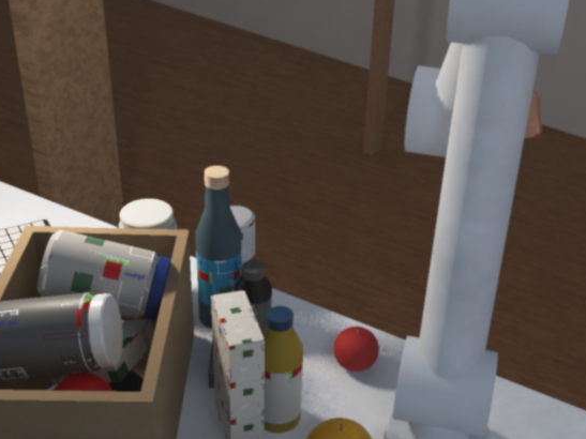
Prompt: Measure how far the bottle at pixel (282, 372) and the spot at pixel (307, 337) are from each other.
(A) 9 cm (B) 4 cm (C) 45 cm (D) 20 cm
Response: (D)

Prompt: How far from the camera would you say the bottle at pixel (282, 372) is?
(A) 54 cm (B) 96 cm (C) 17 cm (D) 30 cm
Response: (B)

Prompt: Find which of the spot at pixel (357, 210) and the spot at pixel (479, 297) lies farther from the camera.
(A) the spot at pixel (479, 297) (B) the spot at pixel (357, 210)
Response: (B)

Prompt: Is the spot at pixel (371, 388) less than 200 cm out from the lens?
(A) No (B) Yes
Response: (B)

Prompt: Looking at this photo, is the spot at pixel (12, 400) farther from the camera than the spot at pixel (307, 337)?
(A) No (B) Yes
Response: (A)

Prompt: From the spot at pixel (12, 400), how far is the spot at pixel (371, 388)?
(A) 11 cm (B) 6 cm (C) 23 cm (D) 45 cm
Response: (D)

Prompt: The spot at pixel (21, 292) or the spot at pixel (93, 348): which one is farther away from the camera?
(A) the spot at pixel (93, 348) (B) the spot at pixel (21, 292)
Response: (B)

